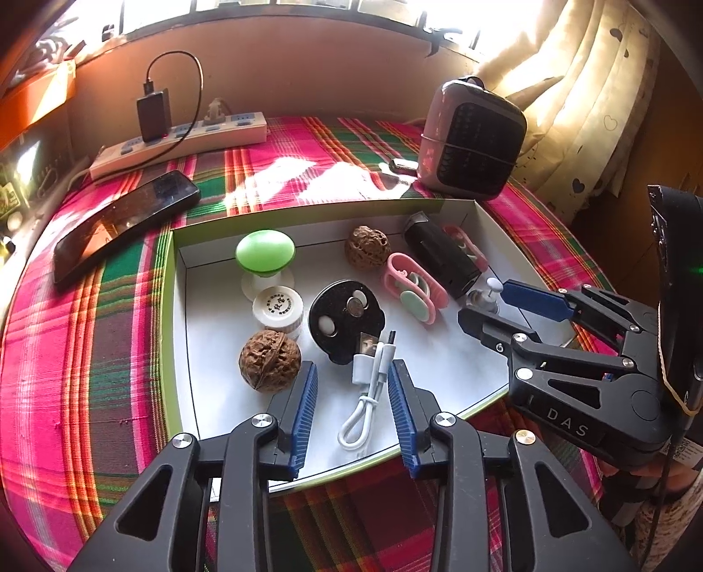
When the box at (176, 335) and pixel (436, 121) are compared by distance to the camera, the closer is the box at (176, 335).
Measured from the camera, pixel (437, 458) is 6.5 cm away.
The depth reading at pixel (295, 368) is 12.0 cm.
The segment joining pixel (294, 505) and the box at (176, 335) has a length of 10.0 cm.
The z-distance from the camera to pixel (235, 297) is 15.3 cm.
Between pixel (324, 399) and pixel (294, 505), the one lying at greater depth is pixel (324, 399).
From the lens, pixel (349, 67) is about 35.0 cm away.
